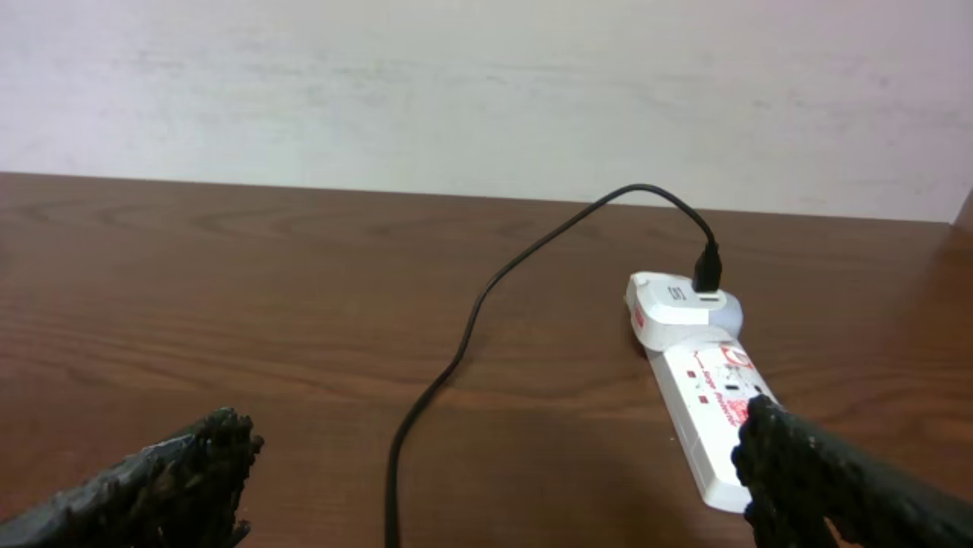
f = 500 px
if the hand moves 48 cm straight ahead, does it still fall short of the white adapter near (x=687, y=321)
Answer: no
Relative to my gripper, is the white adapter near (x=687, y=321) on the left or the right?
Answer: right
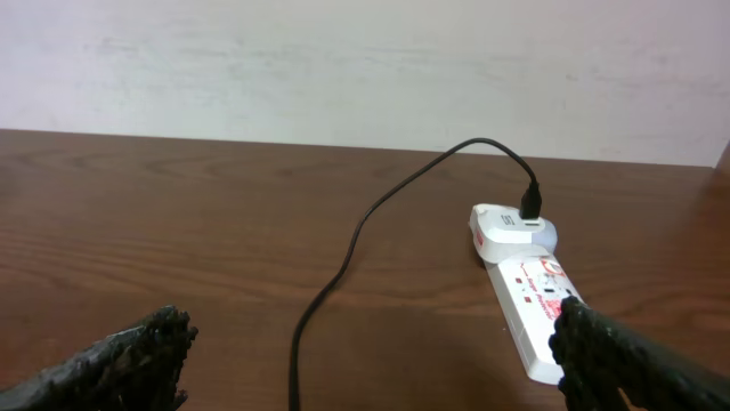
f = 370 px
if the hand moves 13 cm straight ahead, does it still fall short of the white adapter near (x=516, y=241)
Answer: yes
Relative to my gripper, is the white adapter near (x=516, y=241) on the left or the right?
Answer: right
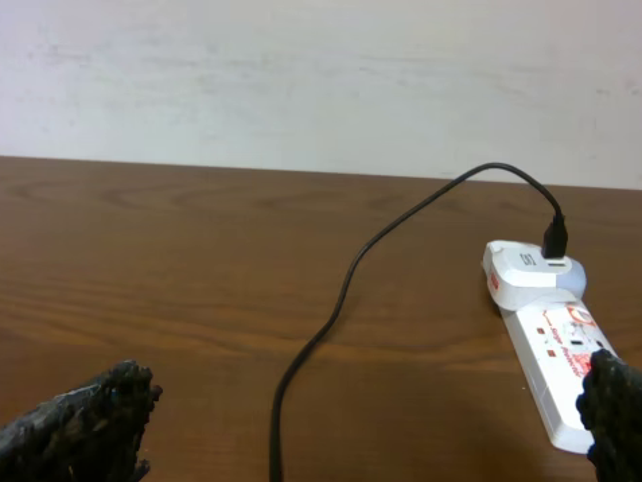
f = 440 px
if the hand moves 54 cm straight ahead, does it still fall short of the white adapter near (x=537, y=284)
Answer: no
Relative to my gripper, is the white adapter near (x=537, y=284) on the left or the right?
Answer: right
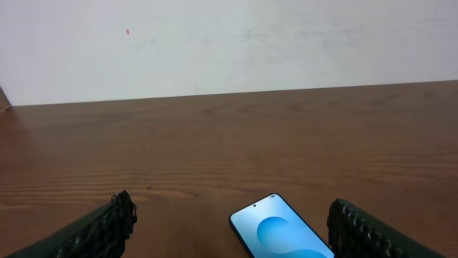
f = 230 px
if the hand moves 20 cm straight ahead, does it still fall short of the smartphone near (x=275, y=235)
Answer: no
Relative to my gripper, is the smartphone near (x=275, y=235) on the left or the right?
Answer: right
